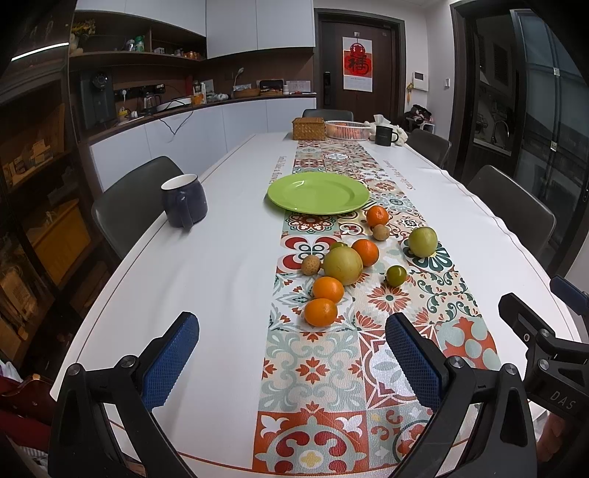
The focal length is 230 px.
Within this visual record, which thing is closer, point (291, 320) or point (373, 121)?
point (291, 320)

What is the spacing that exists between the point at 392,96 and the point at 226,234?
2646 mm

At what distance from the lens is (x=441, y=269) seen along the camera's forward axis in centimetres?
29.9

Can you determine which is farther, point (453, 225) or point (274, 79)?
point (274, 79)

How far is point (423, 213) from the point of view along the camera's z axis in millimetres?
435

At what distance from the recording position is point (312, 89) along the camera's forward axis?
187.2 cm

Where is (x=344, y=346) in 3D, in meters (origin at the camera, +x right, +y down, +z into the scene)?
(0.055, 0.102, 0.220)

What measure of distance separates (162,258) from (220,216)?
0.151m

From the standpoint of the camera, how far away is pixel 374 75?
1831mm

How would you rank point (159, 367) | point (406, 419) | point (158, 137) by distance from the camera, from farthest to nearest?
point (158, 137) > point (406, 419) > point (159, 367)

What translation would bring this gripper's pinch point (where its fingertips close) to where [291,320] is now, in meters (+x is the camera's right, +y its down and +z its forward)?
(0.000, 0.045, 0.119)

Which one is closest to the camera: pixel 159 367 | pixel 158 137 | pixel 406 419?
pixel 159 367

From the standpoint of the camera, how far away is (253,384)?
0.619 feet

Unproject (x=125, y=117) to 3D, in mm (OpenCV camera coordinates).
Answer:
(-1063, -851, 964)

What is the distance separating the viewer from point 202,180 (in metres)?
0.629

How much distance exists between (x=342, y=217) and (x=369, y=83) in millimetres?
2448

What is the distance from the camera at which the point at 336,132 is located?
1031 mm

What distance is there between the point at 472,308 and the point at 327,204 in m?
0.332

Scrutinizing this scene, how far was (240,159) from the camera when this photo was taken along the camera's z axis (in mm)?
779

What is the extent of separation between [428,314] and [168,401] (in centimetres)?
31.4

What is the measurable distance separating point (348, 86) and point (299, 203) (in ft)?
7.738

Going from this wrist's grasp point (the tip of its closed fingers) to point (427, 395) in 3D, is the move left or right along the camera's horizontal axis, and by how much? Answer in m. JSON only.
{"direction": "right", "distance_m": 0.051}

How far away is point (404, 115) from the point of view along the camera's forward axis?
1.912 m

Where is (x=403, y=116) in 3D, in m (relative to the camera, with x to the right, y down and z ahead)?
(1.210, -1.454, 1.931)

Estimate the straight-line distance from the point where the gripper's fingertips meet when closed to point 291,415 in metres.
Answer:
0.118

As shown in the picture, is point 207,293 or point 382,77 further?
point 382,77

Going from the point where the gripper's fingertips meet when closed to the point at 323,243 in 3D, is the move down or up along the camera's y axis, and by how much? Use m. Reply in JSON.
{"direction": "up", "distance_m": 0.046}
